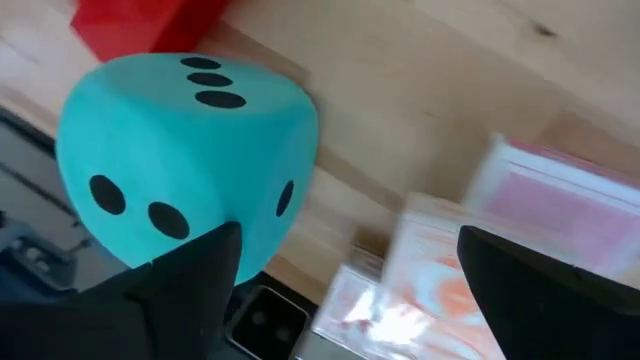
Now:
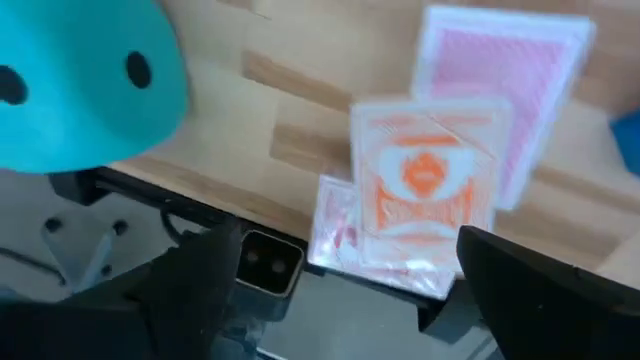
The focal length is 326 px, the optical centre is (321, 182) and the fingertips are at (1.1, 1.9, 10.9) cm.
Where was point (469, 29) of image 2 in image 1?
[539, 179]
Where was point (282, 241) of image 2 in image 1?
[291, 303]
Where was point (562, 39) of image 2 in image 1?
[637, 212]
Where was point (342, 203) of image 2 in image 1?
[360, 295]
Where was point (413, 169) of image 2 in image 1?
[448, 289]
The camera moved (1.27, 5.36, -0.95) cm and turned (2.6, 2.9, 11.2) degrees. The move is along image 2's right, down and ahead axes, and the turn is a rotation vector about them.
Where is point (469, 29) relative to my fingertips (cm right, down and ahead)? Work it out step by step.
Same point in image 1: (539, 179)
Lens distortion: small
Corrected for the turn = (539, 179) rotated by (-2.6, -2.9, -11.2) degrees = (512, 154)
Shift in y = 154 - 29 = 125 px
Pixels from centre = 154 - 182 = -28 px
Depth = (focal length * move down - pixels from centre * move ahead) / shift = (326 * 5.36 - (-28) * (-0.95)) / 125 = (1747.36 - 26.6) / 125 = 1720.76 / 125 = 13.8 cm
Right of the camera = (x - centre x) * depth / focal length = (469 - 321) * 13.8 / 326 = 6.3 cm
Down from the camera = (y - centre y) * depth / focal length = (29 - 182) * 13.8 / 326 = -6.5 cm
From the fingertips = (right, down, depth) - fingertips = (6.3, -6.5, 13.8) - (1.1, 1.9, 10.9) = (5.2, -8.4, 2.9) cm
If I closed now, would that point be between the fingertips? no
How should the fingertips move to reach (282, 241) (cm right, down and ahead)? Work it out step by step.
Same point in image 1: (291, 303)
Lens distortion: small
Corrected for the turn = (291, 303) rotated by (-2.6, -2.9, -11.2) degrees = (300, 326)
Shift in y = 326 - 241 = 85 px
Pixels from centre = 326 - 182 = 144 px
Depth = (focal length * move down - pixels from centre * move ahead) / shift = (326 * 5.36 - 144 * (-0.95)) / 85 = (1747.36 - (-136.8)) / 85 = 1884.16 / 85 = 22.2 cm
Right of the camera = (x - centre x) * depth / focal length = (282 - 321) * 22.2 / 326 = -2.7 cm
Down from the camera = (y - centre y) * depth / focal length = (241 - 182) * 22.2 / 326 = 4.0 cm
From the fingertips = (right, down, depth) - fingertips = (-2.7, 4.0, 22.2) - (1.1, 1.9, 10.9) = (-3.8, 2.1, 11.3) cm
If I closed now, would that point be between the fingertips? no
